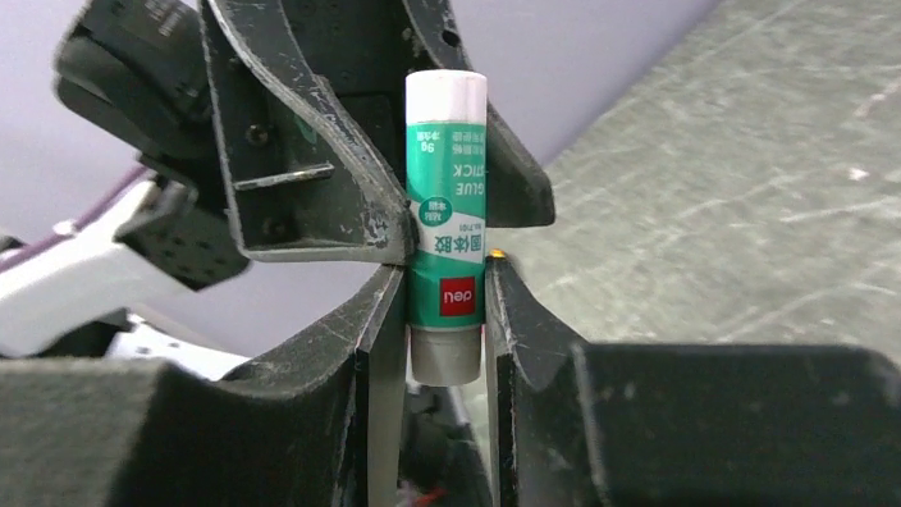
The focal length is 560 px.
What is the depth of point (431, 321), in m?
0.13
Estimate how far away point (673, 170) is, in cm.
60.9
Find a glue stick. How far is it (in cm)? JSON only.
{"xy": [446, 187], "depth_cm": 12.9}
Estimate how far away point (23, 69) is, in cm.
60.2
